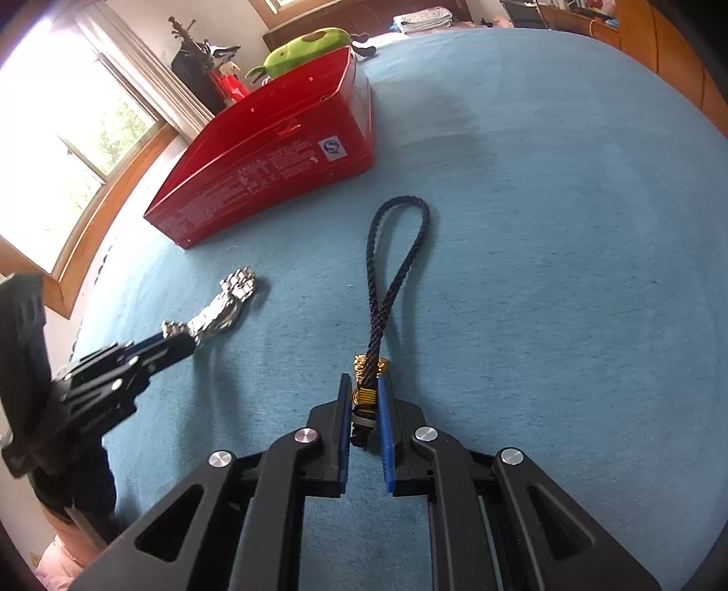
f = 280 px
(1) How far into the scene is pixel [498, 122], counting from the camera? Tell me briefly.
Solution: Measured from the camera, pixel [498, 122] is 6.7 in away.
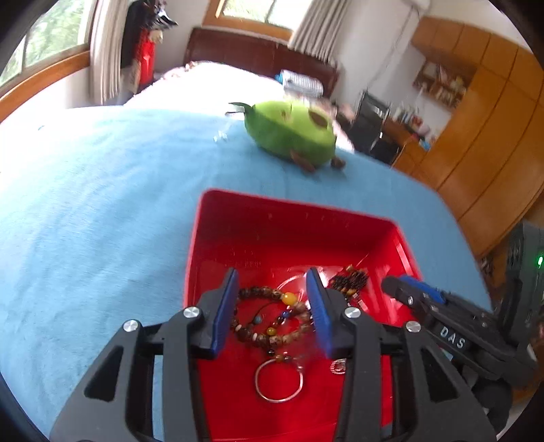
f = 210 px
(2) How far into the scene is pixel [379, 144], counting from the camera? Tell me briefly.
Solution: Measured from the camera, pixel [379, 144] is 72.0 in away.
